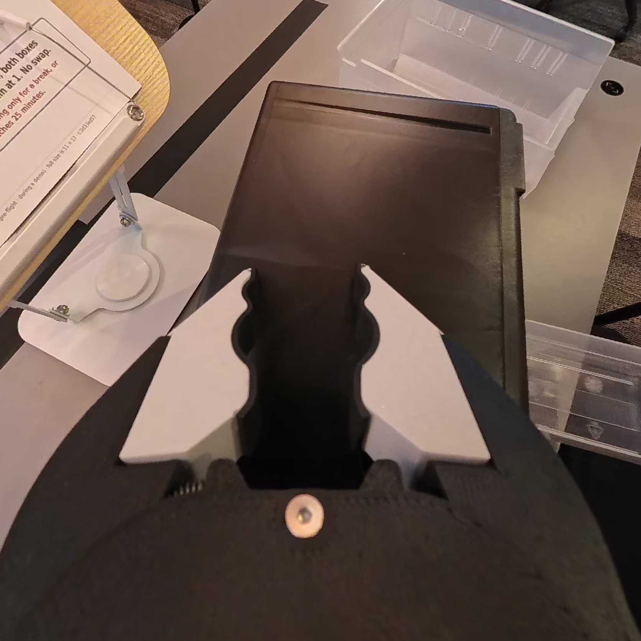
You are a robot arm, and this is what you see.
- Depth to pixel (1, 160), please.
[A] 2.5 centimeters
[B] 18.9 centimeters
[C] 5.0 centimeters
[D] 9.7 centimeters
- B
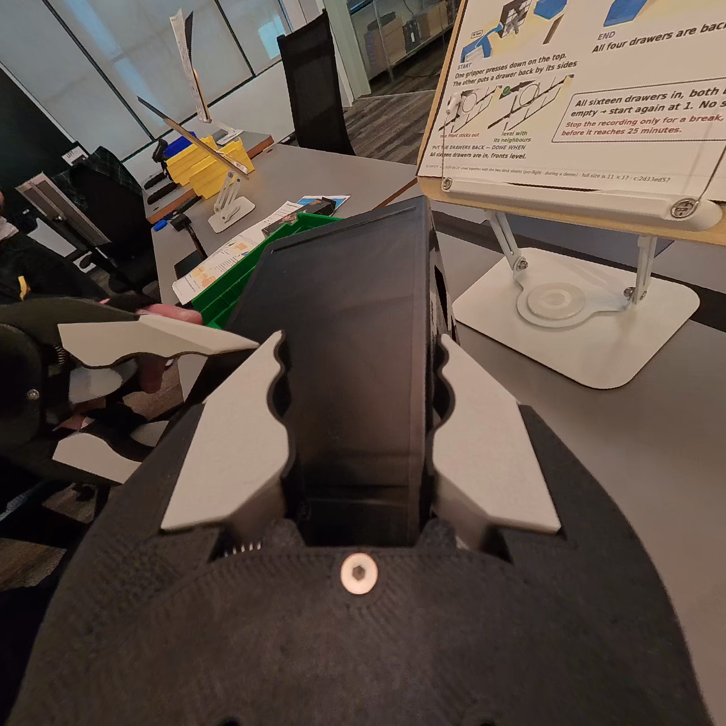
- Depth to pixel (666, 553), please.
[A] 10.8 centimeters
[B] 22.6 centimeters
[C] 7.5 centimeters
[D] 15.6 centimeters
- B
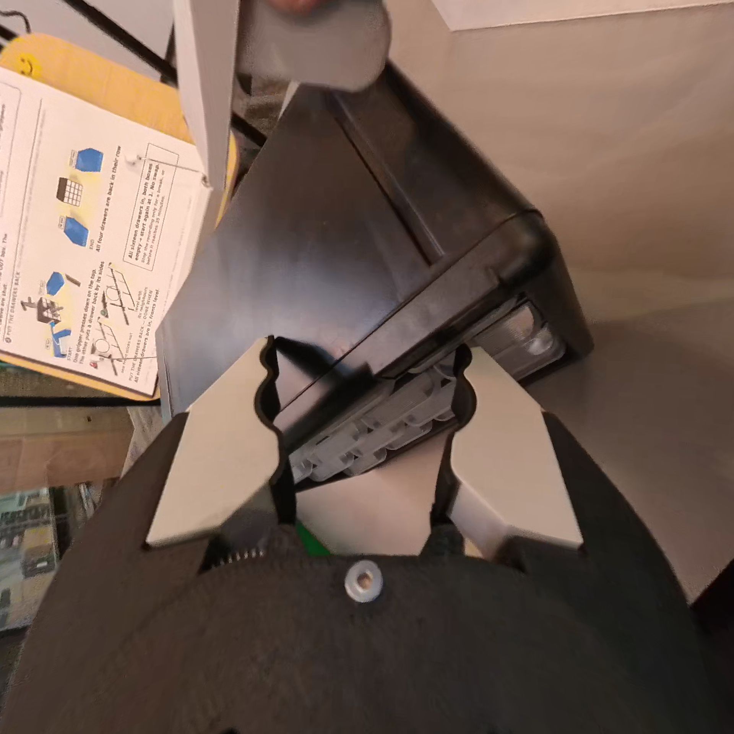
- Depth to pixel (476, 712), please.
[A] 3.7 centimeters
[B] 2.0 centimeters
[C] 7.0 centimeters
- A
